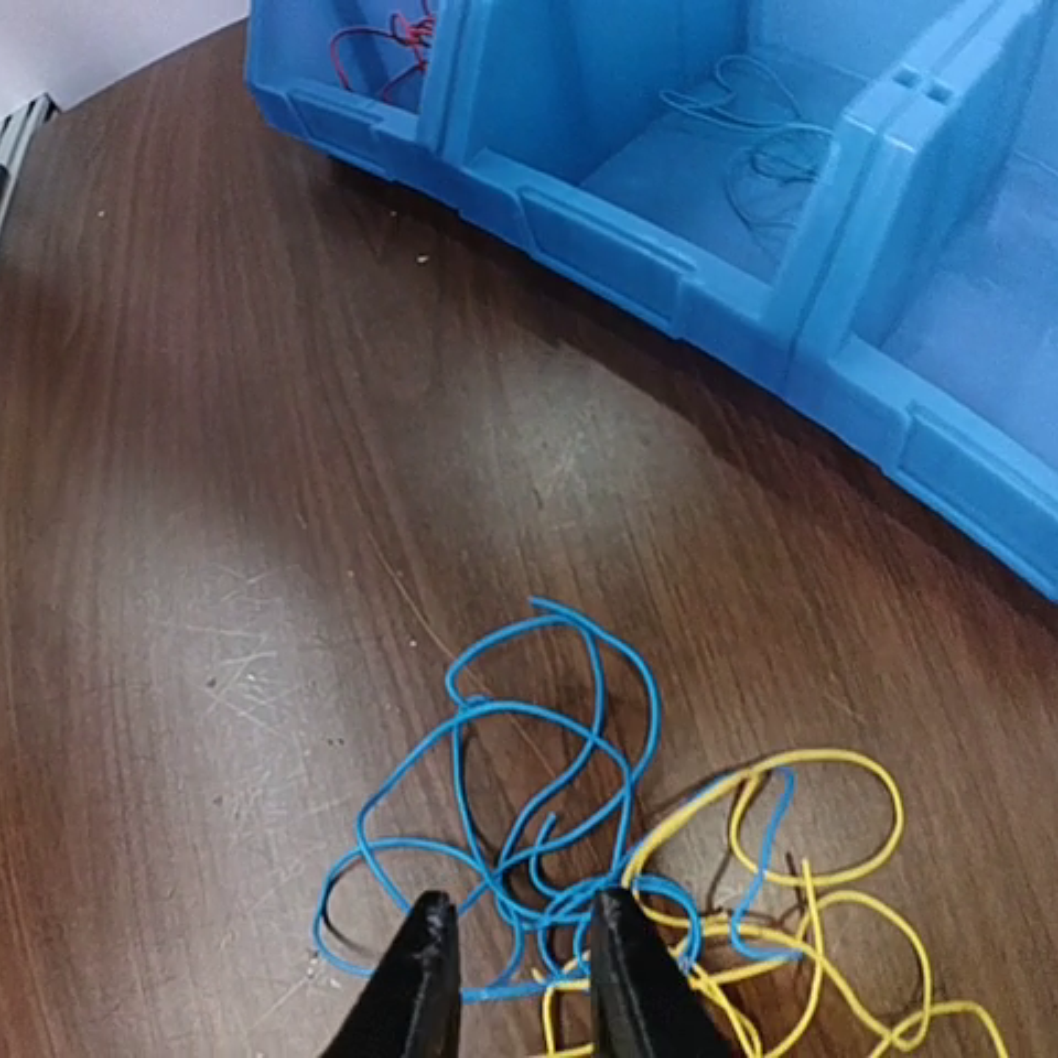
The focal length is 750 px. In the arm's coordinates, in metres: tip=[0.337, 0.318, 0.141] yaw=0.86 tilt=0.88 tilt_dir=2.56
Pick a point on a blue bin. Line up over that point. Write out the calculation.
Blue bin: pixel (959, 263)
Where the gripper would land: (593, 892)
Gap right in the image ~ 0.171 m
Gap up in the image ~ 0.220 m
Image right, in the arm's axes = (cos(yaw), sin(yaw)) = (cos(0.86), sin(0.86)) = (0.652, 0.758)
Image up, in the arm's axes = (-sin(yaw), cos(yaw)) = (-0.758, 0.652)
Move = gap right * image right + gap up * image up = 0.171 * (0.652, 0.758) + 0.220 * (-0.758, 0.652) = (-0.055, 0.273) m
New position = tip + move = (0.337, 0.318) + (-0.055, 0.273) = (0.282, 0.591) m
Length of the move = sqrt((-0.055)**2 + 0.273**2) = 0.278 m
Lined up before moving (within 0.02 m)? 0.278 >= 0.02, so no
